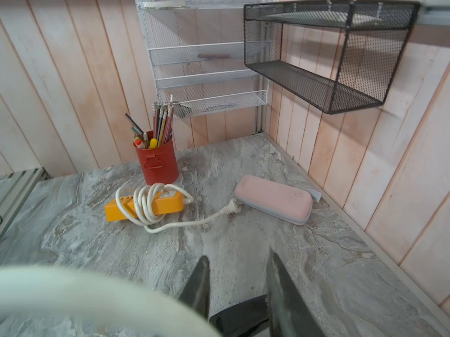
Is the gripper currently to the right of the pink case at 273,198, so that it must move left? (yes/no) no
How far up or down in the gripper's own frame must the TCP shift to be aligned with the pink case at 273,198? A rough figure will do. down by 8 in
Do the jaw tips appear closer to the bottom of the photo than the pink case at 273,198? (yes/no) yes
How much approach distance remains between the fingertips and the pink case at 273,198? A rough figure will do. 12 in
